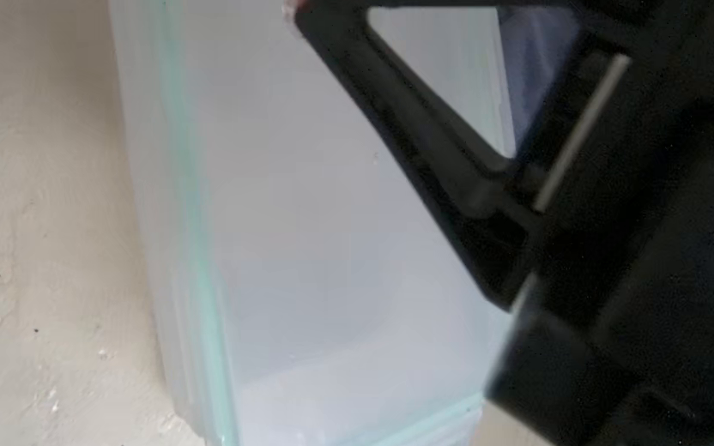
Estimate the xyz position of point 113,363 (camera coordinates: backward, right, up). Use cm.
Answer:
(-22.1, -9.6, -5.1)

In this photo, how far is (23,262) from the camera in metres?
0.201

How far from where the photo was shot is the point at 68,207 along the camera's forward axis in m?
0.210

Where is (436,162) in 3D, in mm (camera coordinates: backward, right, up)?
(-109, 14, 11)

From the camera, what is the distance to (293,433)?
183 mm

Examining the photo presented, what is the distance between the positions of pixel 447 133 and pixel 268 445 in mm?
114

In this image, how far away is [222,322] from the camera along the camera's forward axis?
6.59 inches

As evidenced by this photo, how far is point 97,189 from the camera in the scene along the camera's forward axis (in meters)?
0.216

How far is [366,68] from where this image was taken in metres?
0.118

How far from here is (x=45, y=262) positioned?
0.206m

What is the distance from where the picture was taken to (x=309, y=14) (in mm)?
125

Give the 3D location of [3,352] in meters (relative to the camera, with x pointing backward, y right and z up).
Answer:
(-0.198, -0.127, -0.043)

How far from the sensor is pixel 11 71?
0.648ft
